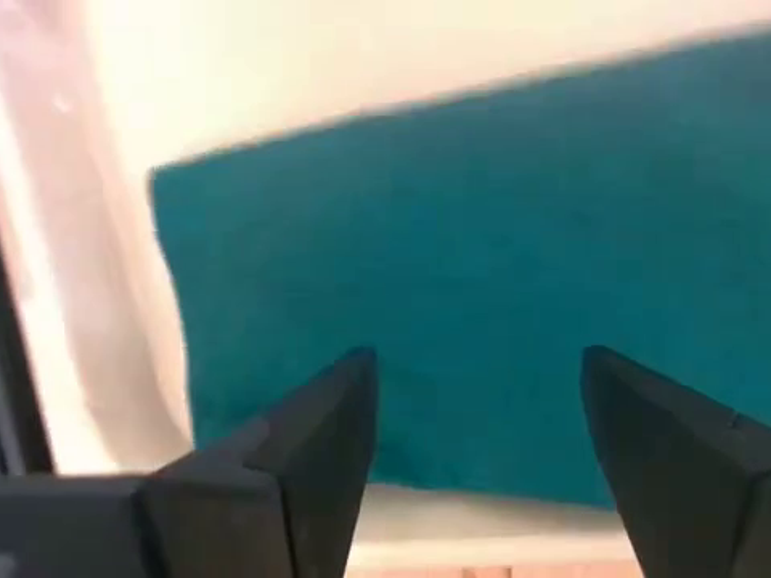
gripper lateral delta to the napkin at pixel (567,225)	27 millimeters right
the napkin at pixel (567,225) offset from the jaw tips along pointing direction	52 millimeters
